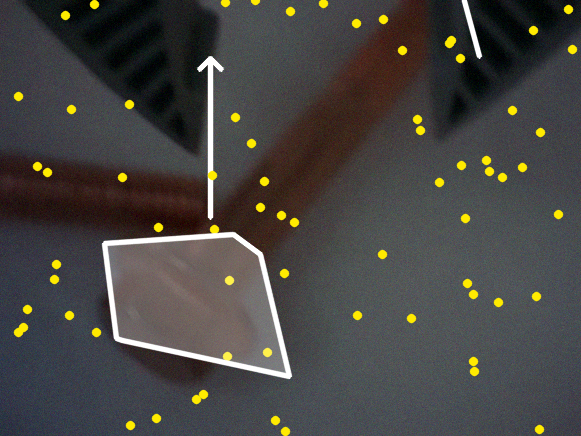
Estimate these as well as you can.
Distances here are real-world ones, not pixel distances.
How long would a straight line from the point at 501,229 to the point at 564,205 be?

1.8cm

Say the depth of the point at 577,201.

12.0cm

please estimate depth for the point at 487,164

11.8cm

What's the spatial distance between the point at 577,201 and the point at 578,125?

2.2cm

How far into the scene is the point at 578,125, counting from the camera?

11.2cm

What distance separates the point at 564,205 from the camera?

12.1cm

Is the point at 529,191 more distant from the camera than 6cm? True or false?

True

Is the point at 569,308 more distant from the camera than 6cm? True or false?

True

